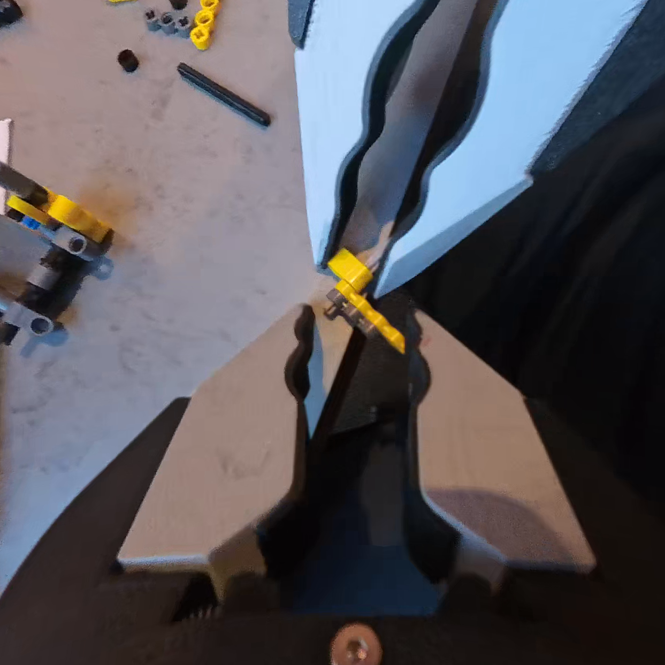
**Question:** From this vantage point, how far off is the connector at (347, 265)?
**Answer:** The connector at (347, 265) sits about 15.2 cm away.

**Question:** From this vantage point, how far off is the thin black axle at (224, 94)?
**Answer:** The thin black axle at (224, 94) sits about 17.8 cm away.

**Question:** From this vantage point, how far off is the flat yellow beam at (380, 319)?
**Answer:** The flat yellow beam at (380, 319) sits about 14.8 cm away.

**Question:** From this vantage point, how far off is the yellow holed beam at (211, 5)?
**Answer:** The yellow holed beam at (211, 5) sits about 18.9 cm away.

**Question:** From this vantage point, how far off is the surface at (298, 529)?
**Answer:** The surface at (298, 529) sits about 7.5 cm away.

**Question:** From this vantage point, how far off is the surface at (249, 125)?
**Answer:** The surface at (249, 125) sits about 17.8 cm away.

